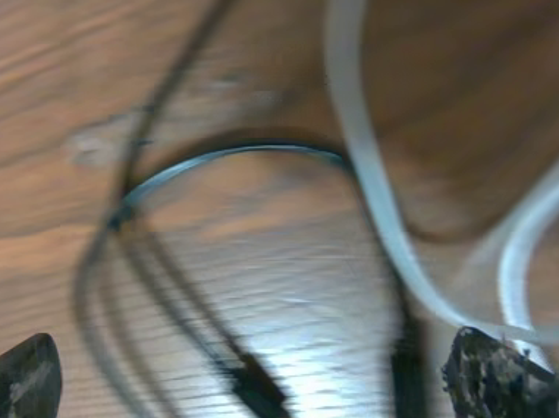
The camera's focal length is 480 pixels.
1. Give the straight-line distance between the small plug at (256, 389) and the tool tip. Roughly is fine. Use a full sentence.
Measured at the fingertips, my distance to the small plug at (256, 389) is 8 centimeters.
